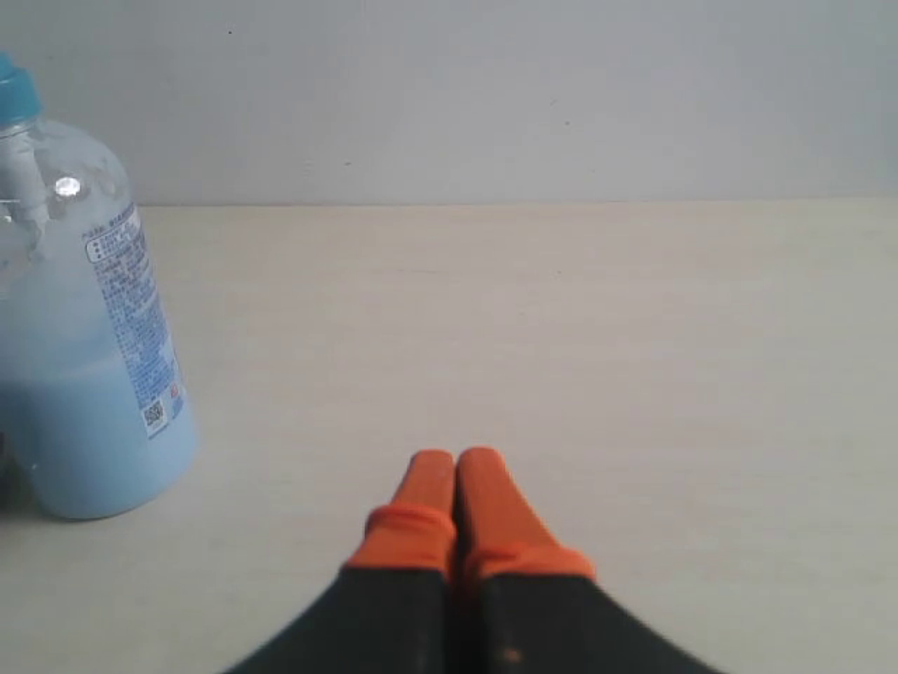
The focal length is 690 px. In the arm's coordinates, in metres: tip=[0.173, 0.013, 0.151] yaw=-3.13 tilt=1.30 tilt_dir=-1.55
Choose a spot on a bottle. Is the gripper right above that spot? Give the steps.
Bottle: at (84, 353)
Going straight down, the gripper lands: below the picture
Error right in the picture ~ -0.163 m
Error up in the picture ~ 0.167 m
Picture right, in the arm's axes = (cos(yaw), sin(yaw)) = (cos(-3.13), sin(-3.13)) = (-1.000, -0.012)
Picture up, in the arm's axes = (-sin(yaw), cos(yaw)) = (0.012, -1.000)
Move = error right * picture right + error up * picture up = -0.163 * (-1.000, -0.012) + 0.167 * (0.012, -1.000) = (0.165, -0.165) m
Goal = tip + move = (0.173, 0.013) + (0.165, -0.165) = (0.338, -0.152) m
Distance to move = sqrt(0.165**2 + (-0.165)**2) = 0.233 m
Lined up (within 0.02 m)? 0.233 >= 0.02, so no
